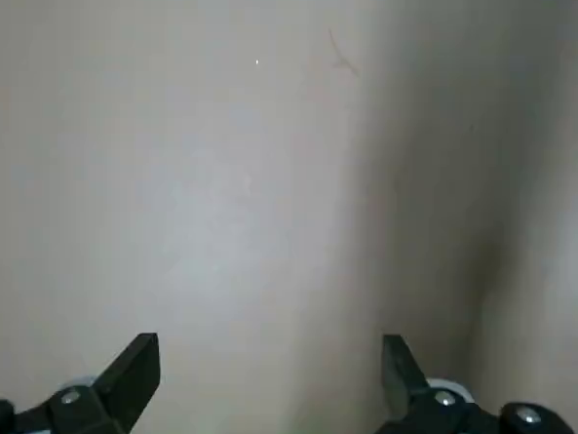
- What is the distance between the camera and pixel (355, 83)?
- ~22.1 in
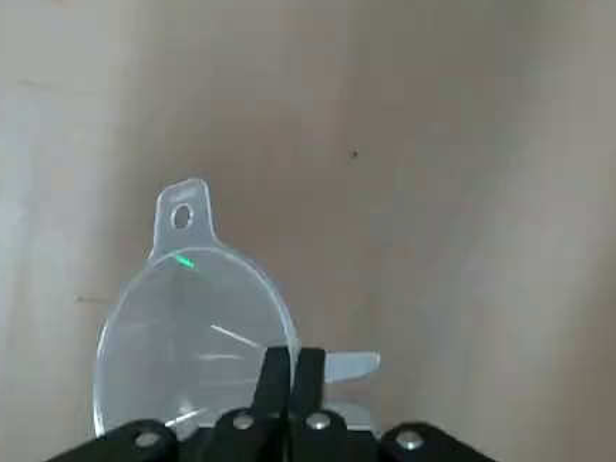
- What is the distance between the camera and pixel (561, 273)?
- ~15.6 in
